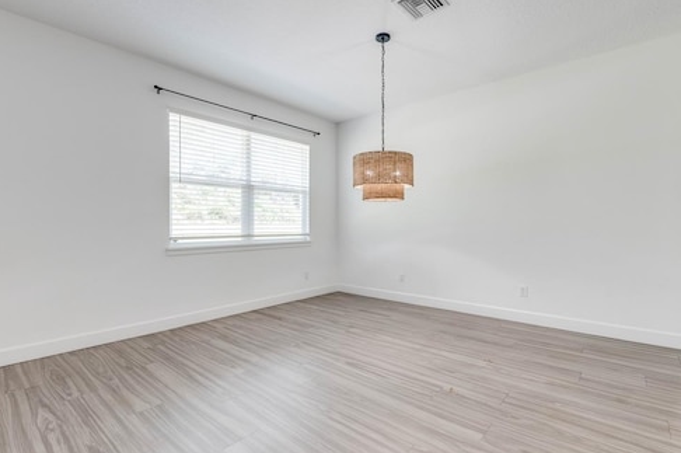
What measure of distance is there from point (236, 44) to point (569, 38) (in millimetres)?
3048

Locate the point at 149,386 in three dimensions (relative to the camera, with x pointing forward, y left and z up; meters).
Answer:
(2.41, 1.29, -1.09)

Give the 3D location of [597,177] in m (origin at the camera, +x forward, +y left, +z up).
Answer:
(3.14, -2.58, 0.49)

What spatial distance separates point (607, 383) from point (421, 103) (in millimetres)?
3665

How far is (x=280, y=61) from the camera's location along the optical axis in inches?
137

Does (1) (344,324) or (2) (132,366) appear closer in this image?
(2) (132,366)

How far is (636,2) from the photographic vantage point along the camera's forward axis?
92.2 inches

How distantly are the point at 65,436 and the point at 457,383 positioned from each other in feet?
7.47

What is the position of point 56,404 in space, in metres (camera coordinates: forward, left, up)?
(2.21, 1.72, -1.09)

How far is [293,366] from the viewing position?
105 inches

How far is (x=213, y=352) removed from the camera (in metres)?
3.00

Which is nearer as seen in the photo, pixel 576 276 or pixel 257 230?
pixel 576 276

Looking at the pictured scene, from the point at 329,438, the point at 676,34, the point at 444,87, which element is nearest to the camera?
the point at 329,438

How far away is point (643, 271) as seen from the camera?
289cm

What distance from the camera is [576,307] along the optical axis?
10.6ft

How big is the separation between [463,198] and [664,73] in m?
2.15

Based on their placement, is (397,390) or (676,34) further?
(676,34)

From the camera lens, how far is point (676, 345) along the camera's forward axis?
107 inches

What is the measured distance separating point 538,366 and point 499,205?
1.89 metres

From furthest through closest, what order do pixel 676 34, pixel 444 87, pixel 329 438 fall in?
pixel 444 87
pixel 676 34
pixel 329 438

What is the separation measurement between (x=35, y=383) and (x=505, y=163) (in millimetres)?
4576

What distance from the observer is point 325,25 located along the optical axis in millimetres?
2840

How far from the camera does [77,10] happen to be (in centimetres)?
280
